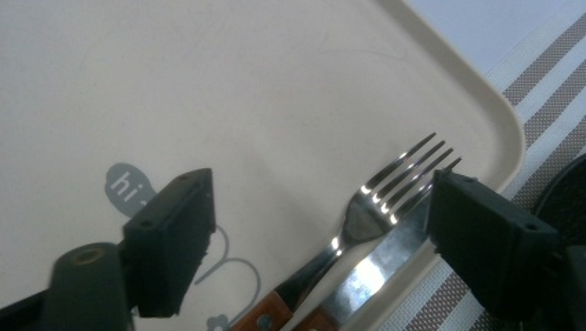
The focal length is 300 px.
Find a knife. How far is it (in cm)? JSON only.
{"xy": [379, 265], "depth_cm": 14.4}
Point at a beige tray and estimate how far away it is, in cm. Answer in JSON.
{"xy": [279, 93], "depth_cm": 16.2}
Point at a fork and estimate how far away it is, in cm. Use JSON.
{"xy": [375, 213], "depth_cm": 15.2}
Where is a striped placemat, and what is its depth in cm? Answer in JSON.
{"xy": [538, 77], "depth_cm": 19.4}
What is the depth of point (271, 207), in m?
0.146
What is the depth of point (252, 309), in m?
0.132
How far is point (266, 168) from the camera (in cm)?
15.0
